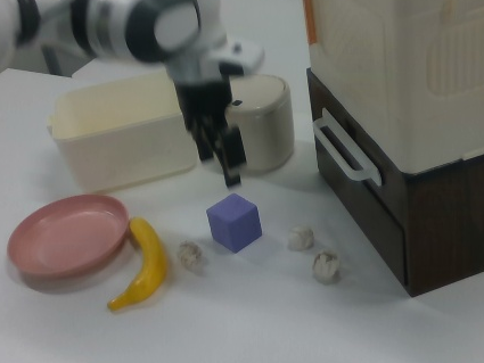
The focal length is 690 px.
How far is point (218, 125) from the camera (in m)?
0.931
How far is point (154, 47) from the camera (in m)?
0.778
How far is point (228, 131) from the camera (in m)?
0.909
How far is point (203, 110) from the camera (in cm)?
91.6
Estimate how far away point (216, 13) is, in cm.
87.3
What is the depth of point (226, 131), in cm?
90.9
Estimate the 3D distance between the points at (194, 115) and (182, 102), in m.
0.023
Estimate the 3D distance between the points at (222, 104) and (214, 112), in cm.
1.5
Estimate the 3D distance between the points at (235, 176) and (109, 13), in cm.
29.6
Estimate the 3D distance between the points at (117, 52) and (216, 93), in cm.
16.4
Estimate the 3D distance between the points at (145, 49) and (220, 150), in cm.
21.5
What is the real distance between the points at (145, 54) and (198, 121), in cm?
20.3
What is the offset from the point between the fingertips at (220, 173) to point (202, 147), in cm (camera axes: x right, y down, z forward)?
-2.9, -3.8, 1.8
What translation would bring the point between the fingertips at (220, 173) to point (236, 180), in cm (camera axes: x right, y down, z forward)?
2.7, 0.7, -5.2
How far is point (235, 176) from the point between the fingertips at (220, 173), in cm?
6.1
